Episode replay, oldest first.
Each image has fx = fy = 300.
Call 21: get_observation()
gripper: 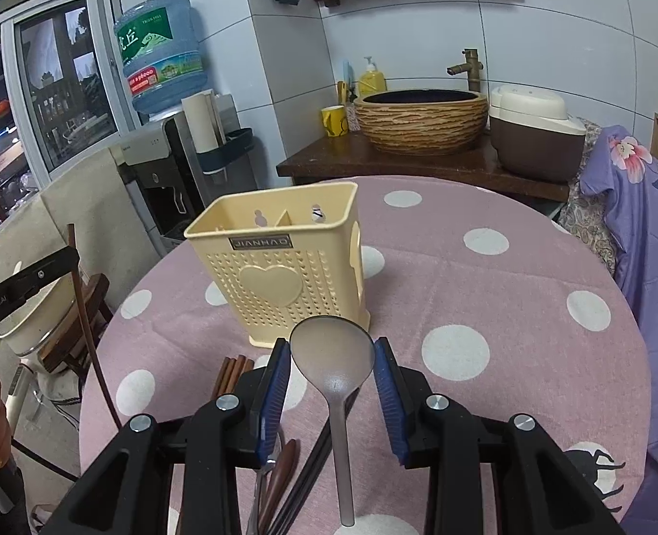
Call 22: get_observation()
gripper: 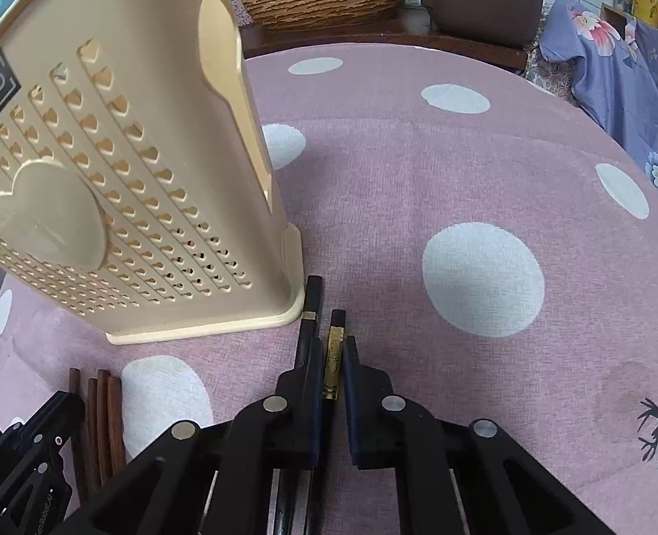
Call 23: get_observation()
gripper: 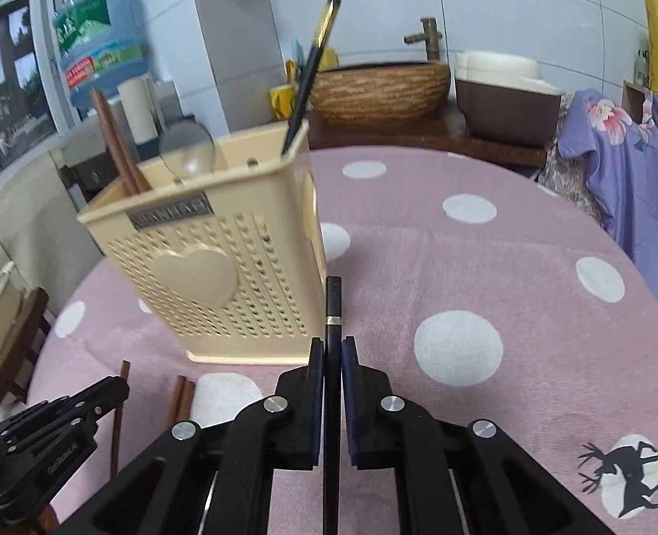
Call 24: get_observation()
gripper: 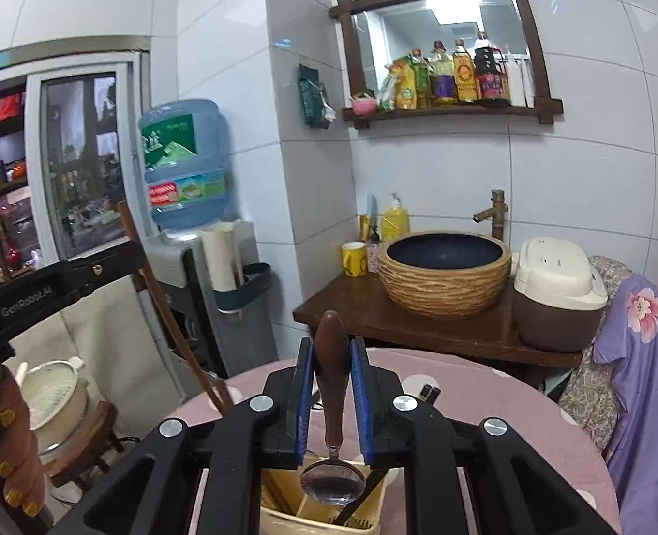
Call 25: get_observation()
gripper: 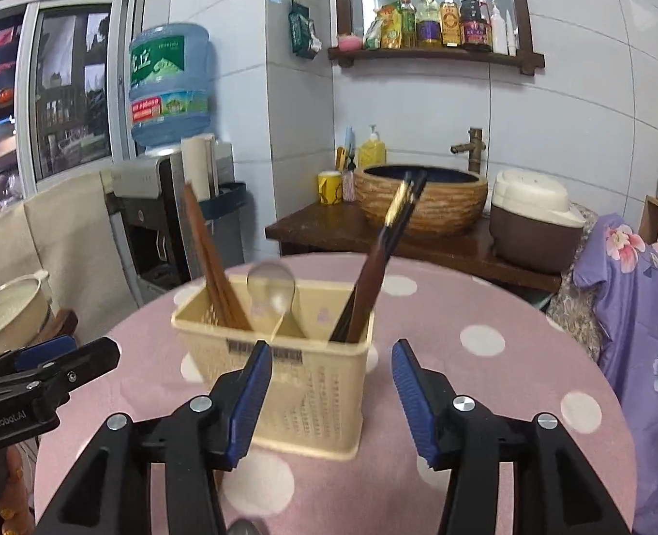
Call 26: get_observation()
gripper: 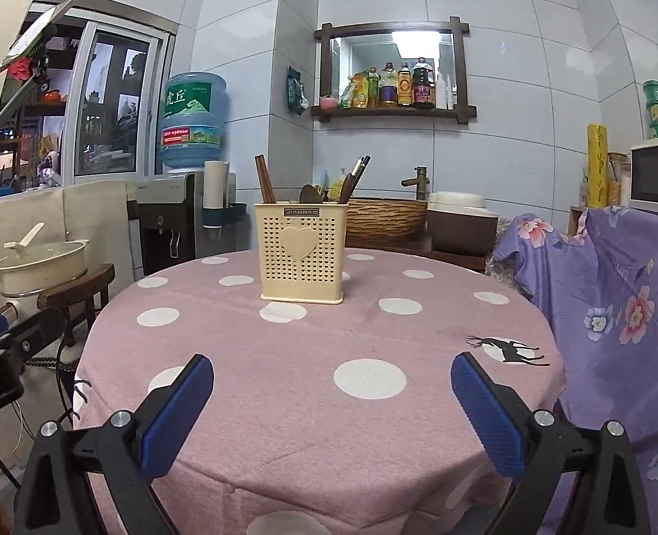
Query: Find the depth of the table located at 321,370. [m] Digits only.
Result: 0.289
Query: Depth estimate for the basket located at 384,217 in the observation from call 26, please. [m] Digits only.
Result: 0.948
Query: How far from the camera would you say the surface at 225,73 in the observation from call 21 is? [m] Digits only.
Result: 0.764
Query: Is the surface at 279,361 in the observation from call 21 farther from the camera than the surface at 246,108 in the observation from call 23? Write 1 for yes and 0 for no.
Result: 0
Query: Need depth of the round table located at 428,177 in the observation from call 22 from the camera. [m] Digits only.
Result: 0.178
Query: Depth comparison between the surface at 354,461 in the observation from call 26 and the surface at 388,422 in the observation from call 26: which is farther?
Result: surface at 388,422 in the observation from call 26
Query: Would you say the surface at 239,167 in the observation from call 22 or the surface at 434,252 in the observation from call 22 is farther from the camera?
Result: surface at 434,252 in the observation from call 22
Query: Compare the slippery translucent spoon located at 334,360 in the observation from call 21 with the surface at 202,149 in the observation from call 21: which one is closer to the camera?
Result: slippery translucent spoon located at 334,360 in the observation from call 21
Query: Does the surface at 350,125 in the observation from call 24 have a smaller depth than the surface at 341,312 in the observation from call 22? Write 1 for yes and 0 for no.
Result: 0
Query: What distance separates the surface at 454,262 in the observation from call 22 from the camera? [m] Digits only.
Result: 0.143
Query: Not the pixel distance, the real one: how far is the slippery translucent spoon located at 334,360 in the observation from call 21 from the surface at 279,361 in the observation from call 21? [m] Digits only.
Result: 0.028
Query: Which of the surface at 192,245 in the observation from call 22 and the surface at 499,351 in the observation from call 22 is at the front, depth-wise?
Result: surface at 192,245 in the observation from call 22
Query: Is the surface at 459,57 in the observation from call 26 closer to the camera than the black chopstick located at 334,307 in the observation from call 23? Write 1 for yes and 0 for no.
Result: 0
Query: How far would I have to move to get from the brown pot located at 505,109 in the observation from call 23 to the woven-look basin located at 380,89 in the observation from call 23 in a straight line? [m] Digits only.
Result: 0.259
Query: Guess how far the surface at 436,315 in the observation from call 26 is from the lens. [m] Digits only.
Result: 0.418
